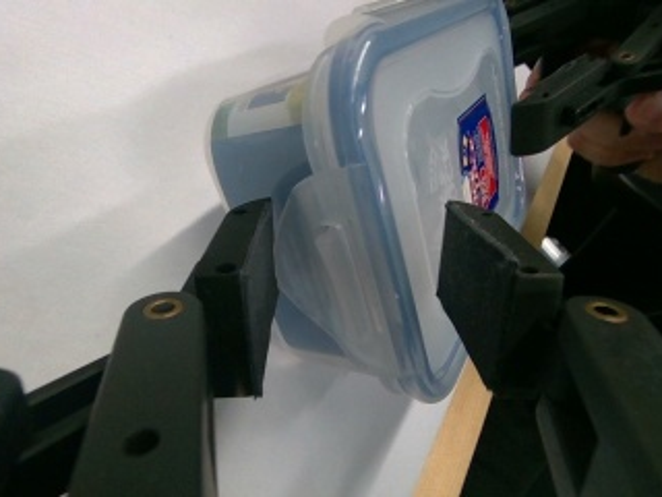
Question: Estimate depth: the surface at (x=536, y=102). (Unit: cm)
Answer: Around 15.5 cm.

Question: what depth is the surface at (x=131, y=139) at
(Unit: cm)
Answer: Around 14.4 cm.

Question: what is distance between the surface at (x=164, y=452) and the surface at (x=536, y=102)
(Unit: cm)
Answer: Straight line: 15.7 cm.

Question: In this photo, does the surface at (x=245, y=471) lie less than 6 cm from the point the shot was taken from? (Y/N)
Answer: N.

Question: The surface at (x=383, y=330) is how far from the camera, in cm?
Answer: 10.5 cm.

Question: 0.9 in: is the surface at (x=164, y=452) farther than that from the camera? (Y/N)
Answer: Y.

